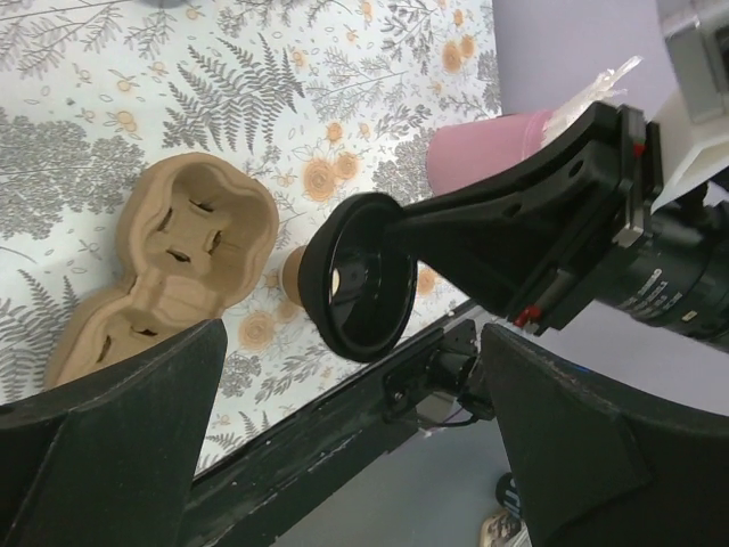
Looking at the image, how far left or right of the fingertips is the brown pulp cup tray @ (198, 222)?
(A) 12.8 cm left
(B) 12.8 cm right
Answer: (A)
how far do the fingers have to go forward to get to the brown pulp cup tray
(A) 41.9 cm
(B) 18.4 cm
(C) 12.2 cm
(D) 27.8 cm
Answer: (B)
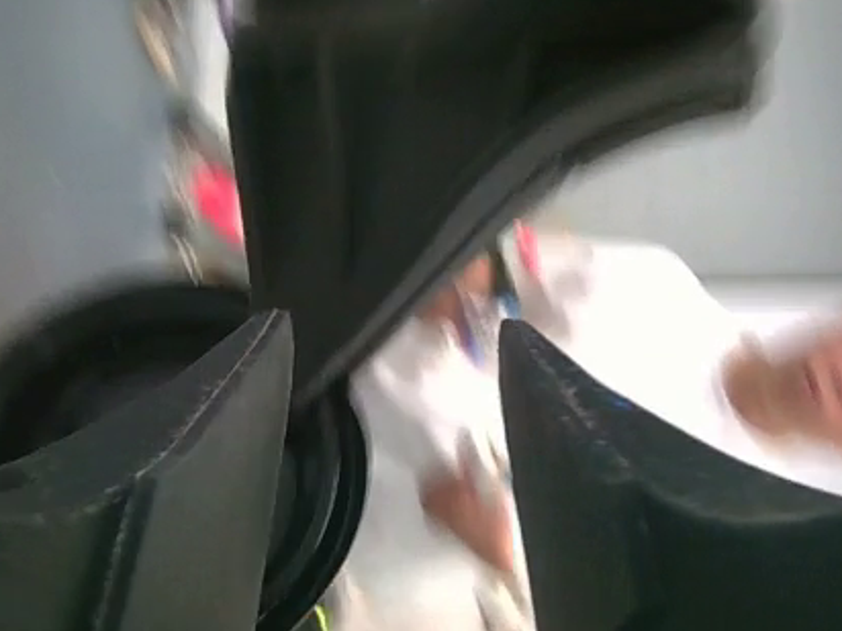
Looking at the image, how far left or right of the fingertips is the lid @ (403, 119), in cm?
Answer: 0.2 cm right.
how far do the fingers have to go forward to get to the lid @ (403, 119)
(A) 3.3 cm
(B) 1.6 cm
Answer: (A)
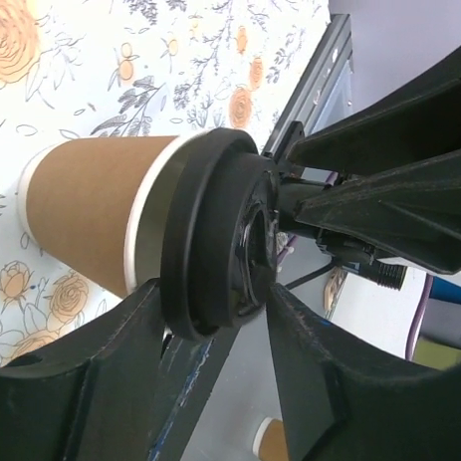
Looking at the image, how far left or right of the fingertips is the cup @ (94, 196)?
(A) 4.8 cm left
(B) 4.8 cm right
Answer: (A)
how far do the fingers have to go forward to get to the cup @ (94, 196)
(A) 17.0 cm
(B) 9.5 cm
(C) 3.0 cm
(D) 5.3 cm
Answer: (C)
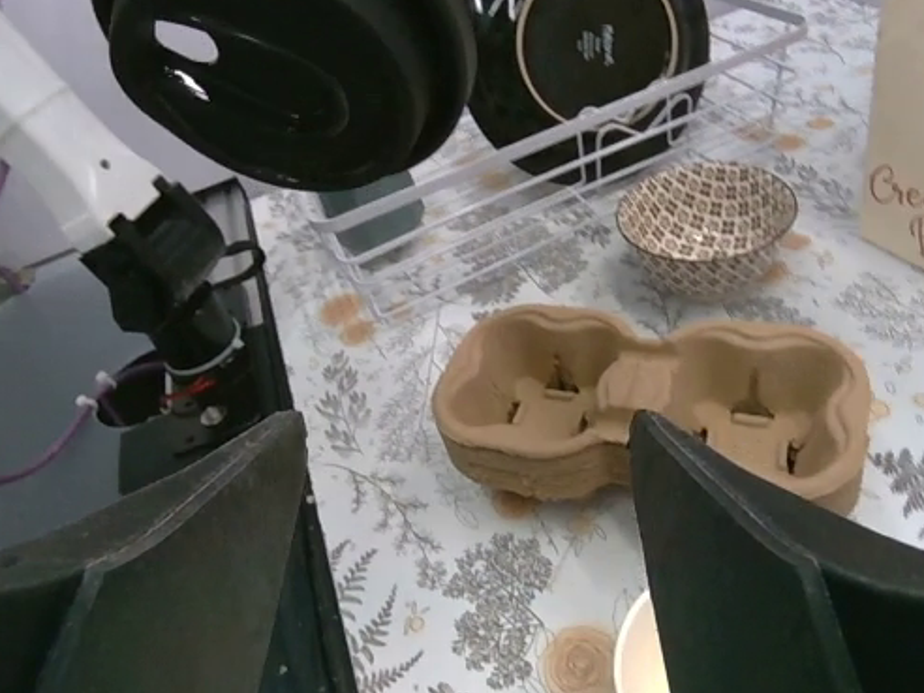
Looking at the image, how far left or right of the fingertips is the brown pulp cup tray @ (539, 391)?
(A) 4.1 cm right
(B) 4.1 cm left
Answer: (A)
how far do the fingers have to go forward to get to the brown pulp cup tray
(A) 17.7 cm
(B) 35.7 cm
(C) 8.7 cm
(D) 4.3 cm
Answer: (A)
